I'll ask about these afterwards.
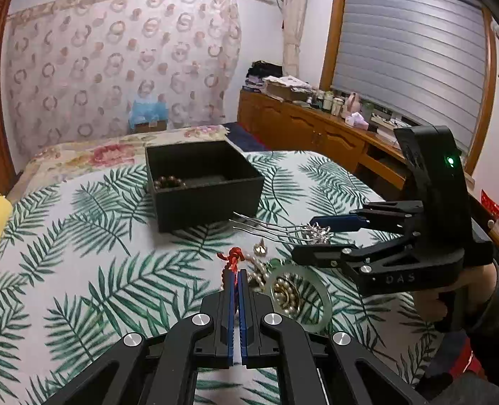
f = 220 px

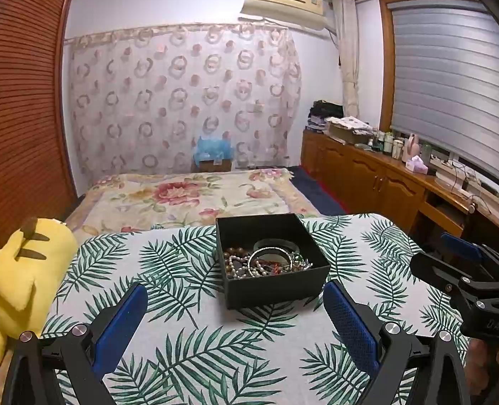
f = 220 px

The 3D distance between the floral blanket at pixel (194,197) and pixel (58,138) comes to 87 centimeters.
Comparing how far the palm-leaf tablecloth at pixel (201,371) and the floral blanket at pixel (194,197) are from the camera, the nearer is the palm-leaf tablecloth.
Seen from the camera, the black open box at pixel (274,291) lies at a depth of 24 centimeters.
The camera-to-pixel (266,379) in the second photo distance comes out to 16 centimeters.
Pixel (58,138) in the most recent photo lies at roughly 81 centimeters from the camera.
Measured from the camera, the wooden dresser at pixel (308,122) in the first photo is 156 centimeters away.
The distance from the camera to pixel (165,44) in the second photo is 152 centimeters.
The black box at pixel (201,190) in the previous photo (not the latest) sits 22 centimeters from the camera.
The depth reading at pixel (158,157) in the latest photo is 197 centimeters.
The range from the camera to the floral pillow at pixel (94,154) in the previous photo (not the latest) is 97 centimeters.
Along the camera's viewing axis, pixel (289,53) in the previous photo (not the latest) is 183 centimeters out.
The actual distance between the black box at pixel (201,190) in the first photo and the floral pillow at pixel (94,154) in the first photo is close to 113 centimeters.
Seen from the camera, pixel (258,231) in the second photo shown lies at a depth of 34 centimeters.
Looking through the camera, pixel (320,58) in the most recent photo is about 194 centimeters away.
